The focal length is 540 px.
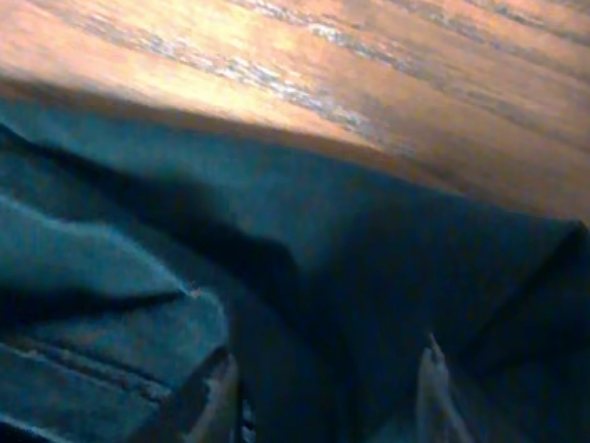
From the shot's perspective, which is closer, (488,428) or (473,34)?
(488,428)

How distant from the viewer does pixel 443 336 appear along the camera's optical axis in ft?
0.319

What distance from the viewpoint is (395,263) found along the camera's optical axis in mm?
100

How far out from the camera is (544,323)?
94 millimetres

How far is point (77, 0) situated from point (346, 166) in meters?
0.067

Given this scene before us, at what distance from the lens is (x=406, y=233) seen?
0.099 metres

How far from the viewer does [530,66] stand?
0.331 feet

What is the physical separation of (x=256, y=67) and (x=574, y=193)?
6.8 centimetres

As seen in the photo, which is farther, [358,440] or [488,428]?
[358,440]

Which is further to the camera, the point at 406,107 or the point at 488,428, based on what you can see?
the point at 406,107

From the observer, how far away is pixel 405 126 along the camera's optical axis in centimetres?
10.6

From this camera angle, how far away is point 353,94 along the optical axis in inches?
4.21

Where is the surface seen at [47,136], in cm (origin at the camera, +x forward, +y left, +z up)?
(11.0, 4.9, 1.7)

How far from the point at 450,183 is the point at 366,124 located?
20 millimetres

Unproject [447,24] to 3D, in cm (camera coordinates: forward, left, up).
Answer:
(10.3, -3.0, 3.9)

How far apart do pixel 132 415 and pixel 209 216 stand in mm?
39

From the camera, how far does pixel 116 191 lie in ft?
0.362

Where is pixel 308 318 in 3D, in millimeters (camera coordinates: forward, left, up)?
(105, -3, -18)

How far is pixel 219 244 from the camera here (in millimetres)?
108

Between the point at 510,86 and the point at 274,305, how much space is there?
2.46 inches
